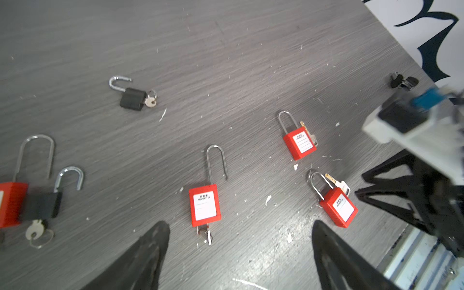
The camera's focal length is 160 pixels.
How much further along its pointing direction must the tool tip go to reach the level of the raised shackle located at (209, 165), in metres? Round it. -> Looks like 0.15 metres.
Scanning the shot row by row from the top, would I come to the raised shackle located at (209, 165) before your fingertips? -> Yes.
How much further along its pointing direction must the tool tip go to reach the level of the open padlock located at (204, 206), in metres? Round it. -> Looks like 0.10 metres.
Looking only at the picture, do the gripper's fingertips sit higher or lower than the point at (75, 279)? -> In the picture, the gripper's fingertips appear higher than the point at (75, 279).
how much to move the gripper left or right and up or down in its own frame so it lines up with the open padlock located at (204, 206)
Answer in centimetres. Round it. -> To center the open padlock located at (204, 206) on the tool axis, the gripper moves 4 centimetres left and 9 centimetres down.
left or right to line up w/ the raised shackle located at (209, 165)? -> Easy: left.
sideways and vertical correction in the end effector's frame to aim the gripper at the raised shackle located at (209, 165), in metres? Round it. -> The gripper should go 0.04 metres left and 0.06 metres down.
